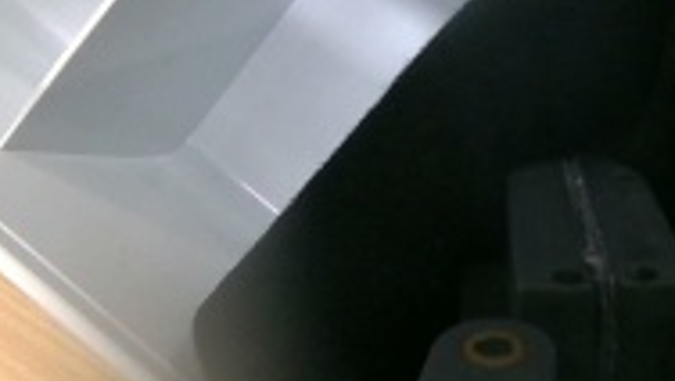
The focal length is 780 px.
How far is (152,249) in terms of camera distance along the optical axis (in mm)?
142

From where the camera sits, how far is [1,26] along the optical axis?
192mm

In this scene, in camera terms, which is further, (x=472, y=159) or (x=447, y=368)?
(x=472, y=159)

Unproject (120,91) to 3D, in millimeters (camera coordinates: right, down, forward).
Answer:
(-39, -19, 157)

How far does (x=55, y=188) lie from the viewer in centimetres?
14.0

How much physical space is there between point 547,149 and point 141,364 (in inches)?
2.37

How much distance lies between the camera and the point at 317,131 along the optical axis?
7.23 inches

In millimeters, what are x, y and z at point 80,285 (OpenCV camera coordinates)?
(-34, 13, 117)

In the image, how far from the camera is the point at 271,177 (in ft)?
0.61

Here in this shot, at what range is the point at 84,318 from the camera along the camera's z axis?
0.11m

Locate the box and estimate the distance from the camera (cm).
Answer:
(174,37), 15.8 cm

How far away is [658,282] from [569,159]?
0.102 ft

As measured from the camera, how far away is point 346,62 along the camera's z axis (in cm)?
18.2

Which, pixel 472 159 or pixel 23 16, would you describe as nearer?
pixel 472 159

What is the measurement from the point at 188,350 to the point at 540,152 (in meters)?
0.05

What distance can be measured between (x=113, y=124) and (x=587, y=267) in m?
0.11

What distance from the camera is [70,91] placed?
0.14 m
